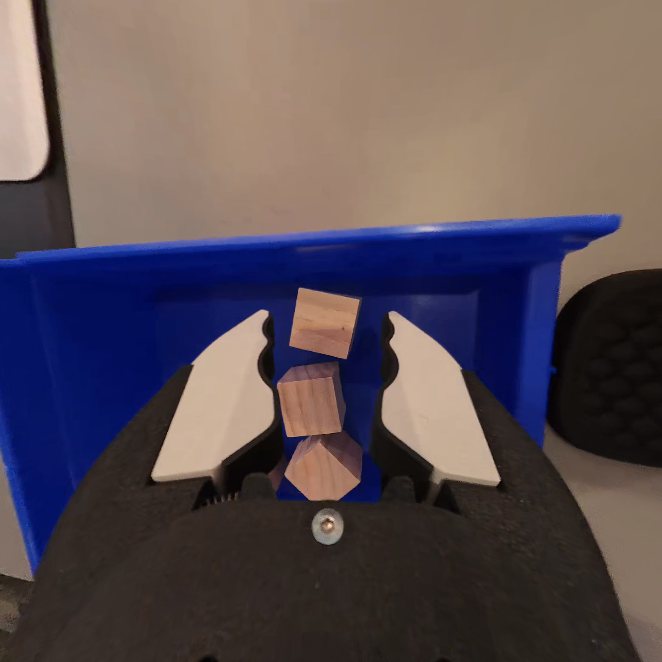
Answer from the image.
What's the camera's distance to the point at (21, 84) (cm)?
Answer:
22 cm, roughly.
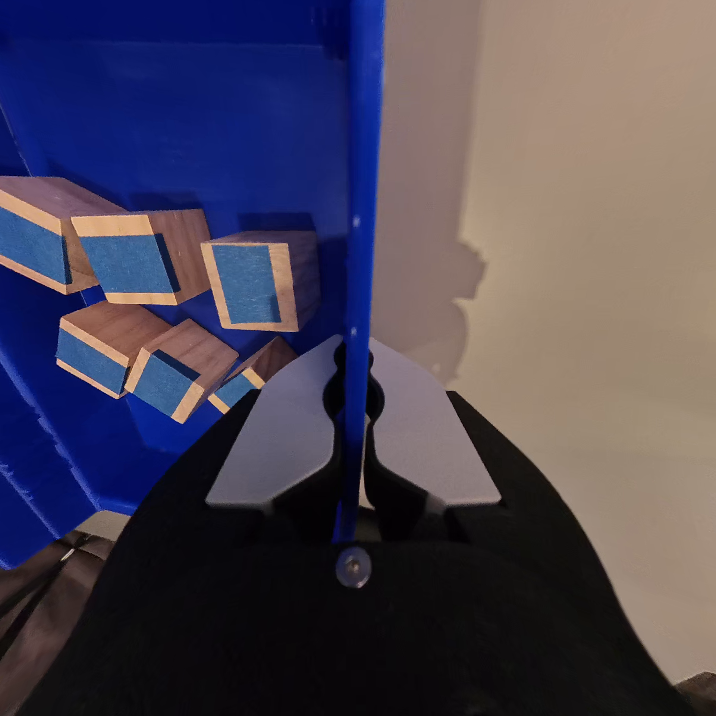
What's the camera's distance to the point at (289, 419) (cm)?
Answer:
9 cm, roughly.
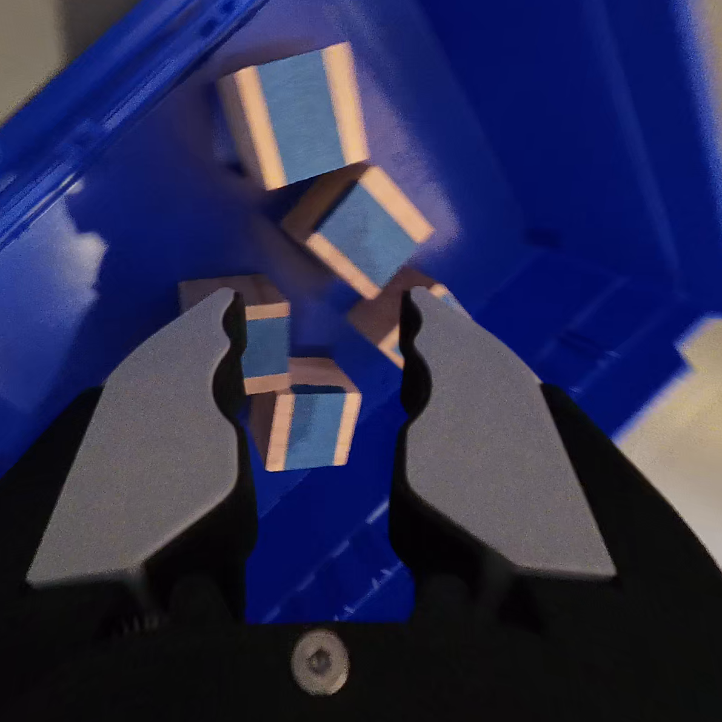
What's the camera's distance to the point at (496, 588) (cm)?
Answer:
7 cm, roughly.
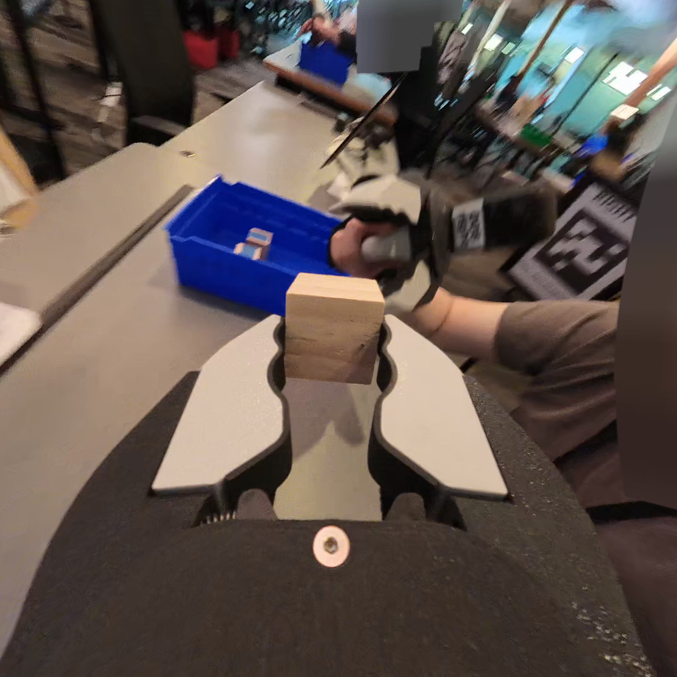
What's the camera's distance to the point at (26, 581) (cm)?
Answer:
23 cm, roughly.
